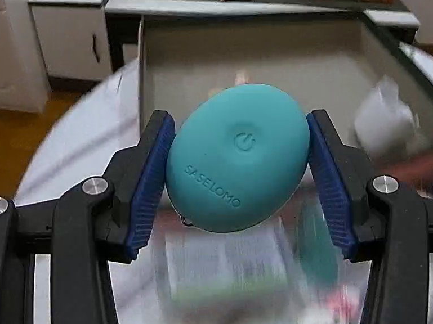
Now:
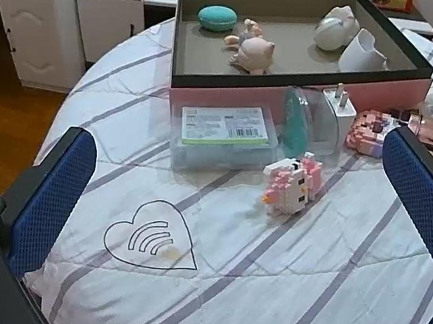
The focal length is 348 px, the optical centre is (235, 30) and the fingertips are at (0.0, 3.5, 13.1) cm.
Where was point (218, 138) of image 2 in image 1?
[220, 283]
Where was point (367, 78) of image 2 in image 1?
[403, 154]
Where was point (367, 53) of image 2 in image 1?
[397, 117]
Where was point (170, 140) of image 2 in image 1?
[154, 275]
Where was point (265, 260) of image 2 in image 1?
out of view
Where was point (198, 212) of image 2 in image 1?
out of view
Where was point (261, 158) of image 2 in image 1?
[278, 296]
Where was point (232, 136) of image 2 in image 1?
[239, 278]
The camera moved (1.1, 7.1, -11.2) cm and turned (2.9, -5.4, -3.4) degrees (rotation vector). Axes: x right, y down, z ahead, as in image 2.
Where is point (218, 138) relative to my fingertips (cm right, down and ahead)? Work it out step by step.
Match in image 1: (220, 283)
Lens distortion: too large to triangulate
Depth ~ 26.9 cm
Right of the camera ~ -1.4 cm
Down from the camera ~ 8.7 cm
Offset = (right, down, depth) - fingertips = (-1.4, 8.7, 26.9) - (0.0, 3.5, 13.1) = (-1.4, 5.2, 13.8) cm
Between the fingers? no
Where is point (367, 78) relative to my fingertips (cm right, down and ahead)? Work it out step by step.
Match in image 1: (403, 154)
Lens distortion: too large to triangulate
Depth ~ 32.1 cm
Right of the camera ~ 12.9 cm
Down from the camera ~ 4.7 cm
Offset = (right, down, depth) - fingertips = (12.9, 4.7, 32.1) - (0.0, 3.5, 13.1) = (12.9, 1.2, 19.0) cm
Between the fingers? no
